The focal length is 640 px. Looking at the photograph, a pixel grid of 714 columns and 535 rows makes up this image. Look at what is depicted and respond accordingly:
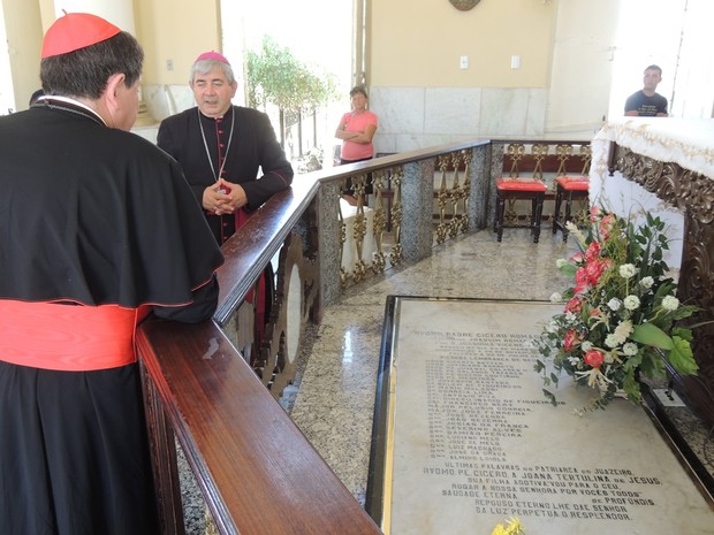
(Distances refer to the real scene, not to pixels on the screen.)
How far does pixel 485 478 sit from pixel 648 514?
2.01ft

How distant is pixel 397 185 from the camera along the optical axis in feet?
18.1

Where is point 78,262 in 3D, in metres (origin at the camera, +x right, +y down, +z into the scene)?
(-0.57, -0.01, 1.33)

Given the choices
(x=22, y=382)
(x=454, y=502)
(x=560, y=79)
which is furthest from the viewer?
(x=560, y=79)

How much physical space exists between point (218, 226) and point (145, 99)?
6.50 meters

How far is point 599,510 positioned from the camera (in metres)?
2.44

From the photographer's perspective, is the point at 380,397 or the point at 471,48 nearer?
the point at 380,397

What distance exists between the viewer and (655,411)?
10.2ft

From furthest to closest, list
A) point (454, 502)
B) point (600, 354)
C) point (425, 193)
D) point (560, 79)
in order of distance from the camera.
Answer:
1. point (560, 79)
2. point (425, 193)
3. point (600, 354)
4. point (454, 502)

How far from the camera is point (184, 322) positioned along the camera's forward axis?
1.57 meters

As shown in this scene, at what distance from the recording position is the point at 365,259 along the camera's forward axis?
17.9ft

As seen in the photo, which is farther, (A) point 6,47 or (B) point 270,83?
(B) point 270,83

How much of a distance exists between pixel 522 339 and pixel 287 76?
19.8 feet

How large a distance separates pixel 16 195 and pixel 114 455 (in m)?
0.66

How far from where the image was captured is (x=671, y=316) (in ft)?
9.47

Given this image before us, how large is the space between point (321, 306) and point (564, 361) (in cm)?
173

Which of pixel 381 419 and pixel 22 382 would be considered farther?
pixel 381 419

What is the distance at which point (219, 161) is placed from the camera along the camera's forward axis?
3.34 m

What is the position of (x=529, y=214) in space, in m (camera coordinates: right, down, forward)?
(2.08, -0.64, 7.79)

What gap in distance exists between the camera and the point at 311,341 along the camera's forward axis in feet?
13.3

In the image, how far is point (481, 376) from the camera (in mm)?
3492

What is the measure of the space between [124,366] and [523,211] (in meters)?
7.00

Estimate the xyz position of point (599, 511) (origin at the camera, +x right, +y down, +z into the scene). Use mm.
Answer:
(915, 922, 2430)
